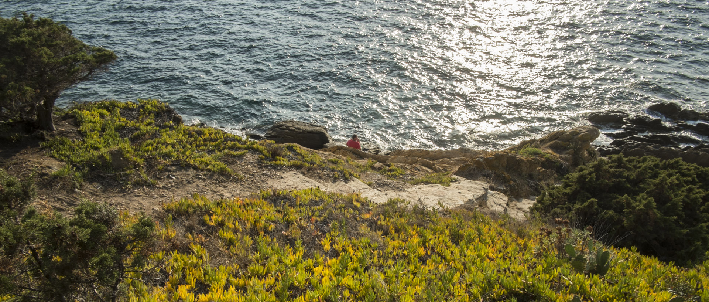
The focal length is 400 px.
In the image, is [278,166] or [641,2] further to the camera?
[641,2]

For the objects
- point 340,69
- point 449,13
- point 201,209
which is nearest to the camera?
point 201,209

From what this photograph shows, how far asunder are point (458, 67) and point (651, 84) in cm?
1074

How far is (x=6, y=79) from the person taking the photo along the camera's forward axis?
25.6 ft

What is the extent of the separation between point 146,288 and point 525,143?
1587cm

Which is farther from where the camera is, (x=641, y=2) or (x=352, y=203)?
(x=641, y=2)

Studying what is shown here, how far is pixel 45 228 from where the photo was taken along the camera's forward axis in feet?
12.5

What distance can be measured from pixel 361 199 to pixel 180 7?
3416 cm

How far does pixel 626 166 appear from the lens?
34.8 feet

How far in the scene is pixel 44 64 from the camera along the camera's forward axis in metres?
8.62

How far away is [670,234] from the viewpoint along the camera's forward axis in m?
8.52

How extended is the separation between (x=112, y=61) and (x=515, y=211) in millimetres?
11595

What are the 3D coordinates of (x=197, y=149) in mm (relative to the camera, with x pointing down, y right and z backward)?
(-51, -4324, -10969)

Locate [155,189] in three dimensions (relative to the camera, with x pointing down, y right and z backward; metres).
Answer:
(0.83, -4.34, -8.66)

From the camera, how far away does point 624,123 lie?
19891mm

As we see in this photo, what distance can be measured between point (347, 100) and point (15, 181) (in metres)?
18.3

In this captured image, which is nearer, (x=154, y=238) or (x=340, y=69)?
(x=154, y=238)

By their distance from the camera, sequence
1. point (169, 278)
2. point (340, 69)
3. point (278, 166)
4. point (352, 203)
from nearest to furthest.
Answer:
1. point (169, 278)
2. point (352, 203)
3. point (278, 166)
4. point (340, 69)

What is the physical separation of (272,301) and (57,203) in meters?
5.27

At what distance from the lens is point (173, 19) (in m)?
33.0

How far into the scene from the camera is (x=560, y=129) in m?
19.3

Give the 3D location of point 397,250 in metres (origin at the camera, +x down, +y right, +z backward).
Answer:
(1.57, 0.68, -6.27)

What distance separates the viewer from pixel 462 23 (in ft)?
101
